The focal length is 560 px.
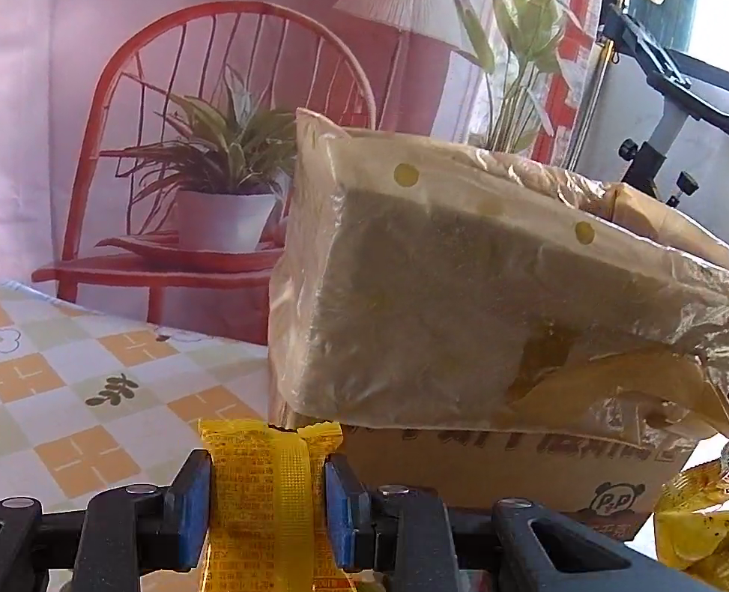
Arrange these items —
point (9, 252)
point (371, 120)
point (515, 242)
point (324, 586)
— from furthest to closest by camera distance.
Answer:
1. point (371, 120)
2. point (9, 252)
3. point (515, 242)
4. point (324, 586)

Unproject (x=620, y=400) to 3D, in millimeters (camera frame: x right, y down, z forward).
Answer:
(153, 58, 303)

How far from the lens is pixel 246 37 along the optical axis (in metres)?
0.615

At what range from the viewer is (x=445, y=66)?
2.657 ft

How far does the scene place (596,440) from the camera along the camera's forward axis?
31.7 cm

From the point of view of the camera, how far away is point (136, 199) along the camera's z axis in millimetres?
637

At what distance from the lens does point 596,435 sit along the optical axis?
311 millimetres

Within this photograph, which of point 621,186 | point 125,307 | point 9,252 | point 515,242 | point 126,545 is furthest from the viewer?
point 125,307

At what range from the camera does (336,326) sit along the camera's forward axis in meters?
0.263

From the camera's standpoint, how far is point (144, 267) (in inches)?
27.00

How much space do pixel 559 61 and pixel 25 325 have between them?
974 millimetres

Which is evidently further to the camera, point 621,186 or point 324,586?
point 621,186

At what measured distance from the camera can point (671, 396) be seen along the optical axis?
309 mm

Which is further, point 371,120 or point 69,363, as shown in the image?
point 371,120

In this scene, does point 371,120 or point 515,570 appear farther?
point 371,120

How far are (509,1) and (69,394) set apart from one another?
86.0cm

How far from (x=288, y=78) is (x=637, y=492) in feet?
1.964

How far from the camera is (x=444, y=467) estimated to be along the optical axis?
1.020 feet

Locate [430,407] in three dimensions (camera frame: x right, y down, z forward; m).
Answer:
(0.035, 0.057, 0.286)

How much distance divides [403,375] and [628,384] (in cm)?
13.8

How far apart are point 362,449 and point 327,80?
55.5cm

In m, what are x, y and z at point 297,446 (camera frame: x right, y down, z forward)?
(-0.017, 0.039, 0.143)

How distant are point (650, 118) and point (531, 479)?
1.406 m
